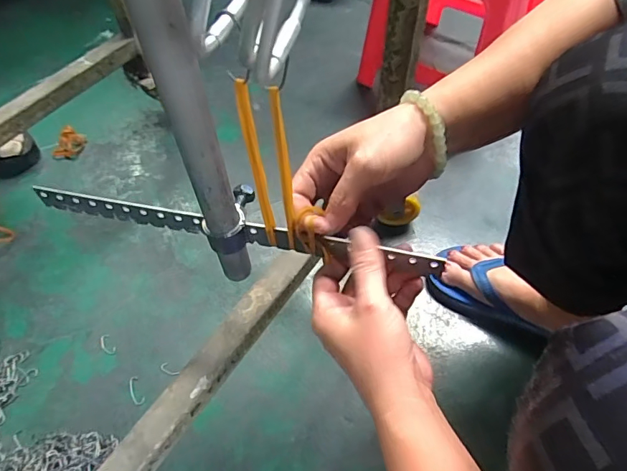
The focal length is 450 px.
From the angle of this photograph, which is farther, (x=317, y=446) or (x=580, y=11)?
(x=317, y=446)

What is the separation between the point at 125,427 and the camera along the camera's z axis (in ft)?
1.748

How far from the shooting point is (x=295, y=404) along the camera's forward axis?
54.7 cm

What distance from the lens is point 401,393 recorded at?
0.891ft

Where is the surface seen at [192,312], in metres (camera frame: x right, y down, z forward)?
(-0.164, 0.105, 0.619)

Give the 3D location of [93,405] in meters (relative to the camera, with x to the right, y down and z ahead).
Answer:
(-0.265, 0.205, 0.549)

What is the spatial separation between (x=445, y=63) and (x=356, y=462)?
2.748 ft

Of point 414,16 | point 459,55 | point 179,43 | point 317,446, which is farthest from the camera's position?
point 459,55

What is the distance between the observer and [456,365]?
0.572m

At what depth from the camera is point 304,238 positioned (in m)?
0.329

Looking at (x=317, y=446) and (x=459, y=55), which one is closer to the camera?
(x=317, y=446)

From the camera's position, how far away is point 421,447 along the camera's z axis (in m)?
0.255

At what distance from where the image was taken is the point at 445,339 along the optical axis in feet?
1.944

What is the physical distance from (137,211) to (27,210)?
0.491 meters

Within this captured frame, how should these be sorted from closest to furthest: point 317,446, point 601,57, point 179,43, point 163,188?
point 179,43 → point 601,57 → point 317,446 → point 163,188

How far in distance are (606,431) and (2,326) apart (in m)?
0.696

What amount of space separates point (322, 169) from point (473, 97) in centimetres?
11.7

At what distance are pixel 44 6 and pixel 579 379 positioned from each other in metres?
1.397

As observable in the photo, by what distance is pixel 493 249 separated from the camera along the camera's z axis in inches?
24.36

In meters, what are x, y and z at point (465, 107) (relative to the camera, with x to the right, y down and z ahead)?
(0.107, -0.090, 0.319)

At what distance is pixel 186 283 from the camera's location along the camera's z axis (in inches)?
25.15

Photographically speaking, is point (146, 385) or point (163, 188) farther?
point (163, 188)

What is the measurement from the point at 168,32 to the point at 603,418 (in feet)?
0.772
